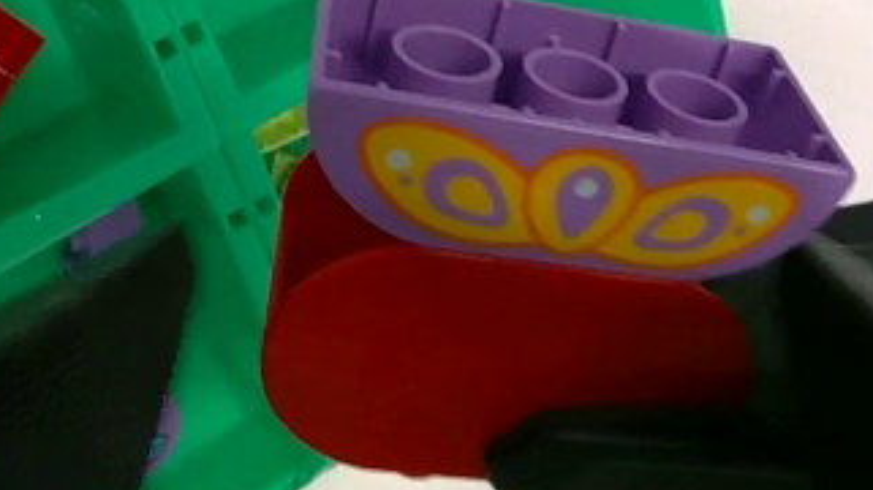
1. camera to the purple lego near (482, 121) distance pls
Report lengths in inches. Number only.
4.3
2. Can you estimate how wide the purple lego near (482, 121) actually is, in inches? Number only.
1.3
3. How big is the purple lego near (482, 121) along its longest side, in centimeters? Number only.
6.1
